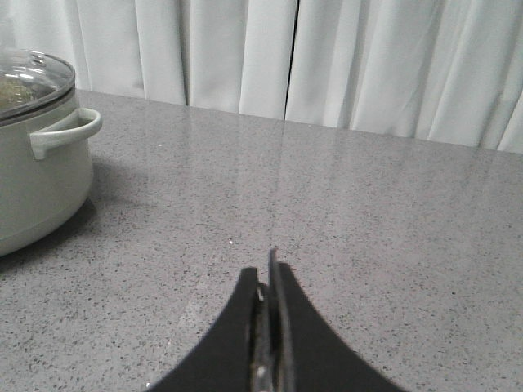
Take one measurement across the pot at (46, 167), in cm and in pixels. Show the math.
Physical size ≈ 18.0 cm
Edge pixels: (51, 55), (51, 231)
Size in pixels = 231 − 55 = 176 px
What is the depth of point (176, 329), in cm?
32.5
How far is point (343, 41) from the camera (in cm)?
69.0
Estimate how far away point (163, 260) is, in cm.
39.5
